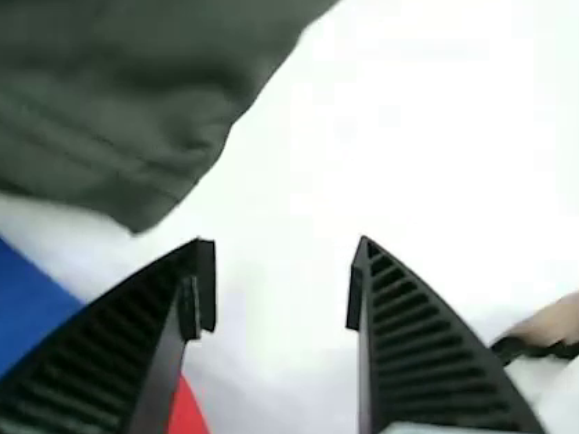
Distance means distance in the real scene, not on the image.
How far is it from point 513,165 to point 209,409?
0.425ft

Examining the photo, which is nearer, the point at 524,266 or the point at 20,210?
the point at 20,210

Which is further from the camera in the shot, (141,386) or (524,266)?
(524,266)

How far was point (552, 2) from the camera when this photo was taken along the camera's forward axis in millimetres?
162

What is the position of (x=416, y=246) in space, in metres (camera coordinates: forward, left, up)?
(0.202, -0.040, -0.009)

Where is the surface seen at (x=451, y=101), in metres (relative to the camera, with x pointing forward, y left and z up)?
(0.172, -0.044, 0.032)

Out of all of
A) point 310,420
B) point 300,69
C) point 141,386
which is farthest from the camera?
point 310,420

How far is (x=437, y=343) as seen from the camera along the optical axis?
0.099 metres

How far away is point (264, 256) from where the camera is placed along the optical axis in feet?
0.613

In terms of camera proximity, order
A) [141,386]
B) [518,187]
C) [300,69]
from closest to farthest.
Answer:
[141,386], [300,69], [518,187]

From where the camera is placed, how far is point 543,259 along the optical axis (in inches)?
8.76

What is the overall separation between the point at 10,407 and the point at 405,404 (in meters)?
0.053

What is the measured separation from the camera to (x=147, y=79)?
142 mm

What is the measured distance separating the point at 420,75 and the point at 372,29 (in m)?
0.020

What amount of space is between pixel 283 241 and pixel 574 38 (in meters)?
0.097

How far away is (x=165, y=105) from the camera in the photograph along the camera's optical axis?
0.147 meters

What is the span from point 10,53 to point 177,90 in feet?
0.124

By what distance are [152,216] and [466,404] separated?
0.101 metres

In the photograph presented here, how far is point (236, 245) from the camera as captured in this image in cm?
18.1

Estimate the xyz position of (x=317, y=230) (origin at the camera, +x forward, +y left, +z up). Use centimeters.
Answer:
(18.7, -0.8, -0.4)

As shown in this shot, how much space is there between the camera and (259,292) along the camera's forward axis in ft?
0.640

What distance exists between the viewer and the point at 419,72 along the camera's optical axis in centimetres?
16.4
